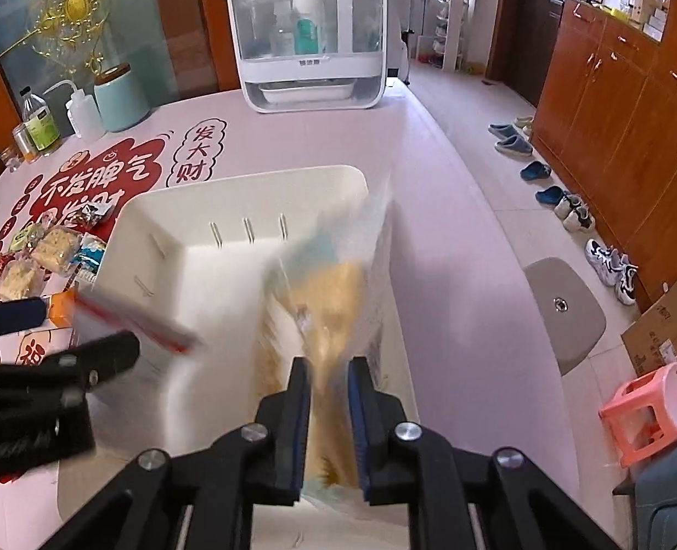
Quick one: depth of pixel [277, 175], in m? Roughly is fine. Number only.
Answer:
0.30
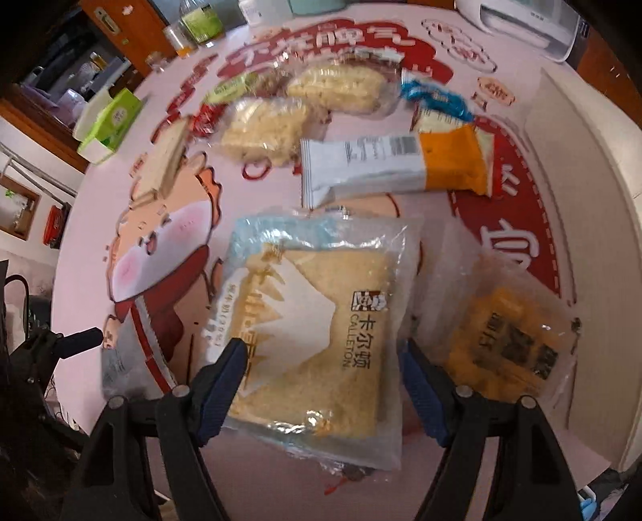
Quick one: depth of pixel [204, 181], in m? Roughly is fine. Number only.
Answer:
0.20
